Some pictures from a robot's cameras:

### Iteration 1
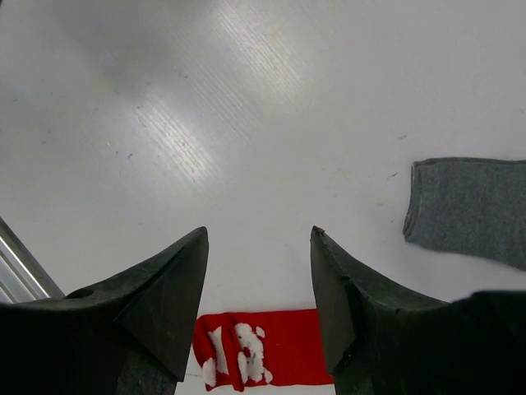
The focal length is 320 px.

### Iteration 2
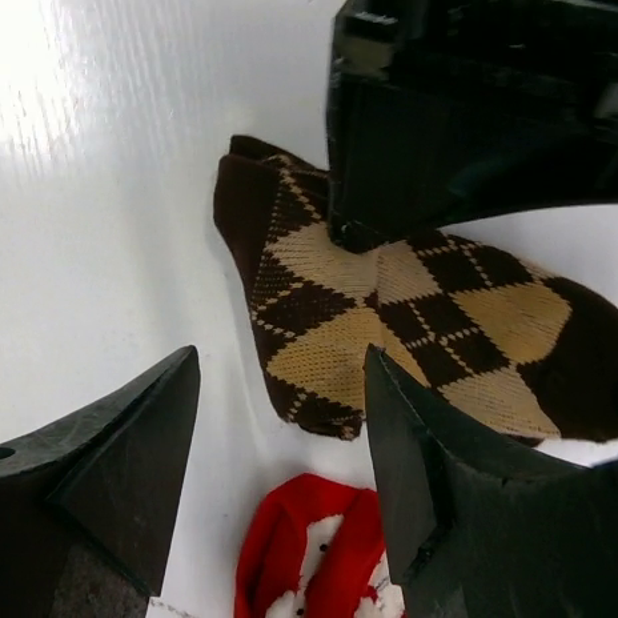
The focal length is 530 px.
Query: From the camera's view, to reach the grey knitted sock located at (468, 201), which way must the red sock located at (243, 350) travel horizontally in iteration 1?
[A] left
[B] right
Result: [B]
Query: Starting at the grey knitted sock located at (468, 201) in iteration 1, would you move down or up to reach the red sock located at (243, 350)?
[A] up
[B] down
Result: [B]
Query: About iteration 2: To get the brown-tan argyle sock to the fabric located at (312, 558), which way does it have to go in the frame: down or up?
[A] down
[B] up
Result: [A]
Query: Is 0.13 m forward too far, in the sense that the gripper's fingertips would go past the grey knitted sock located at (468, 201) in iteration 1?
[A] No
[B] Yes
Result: [B]
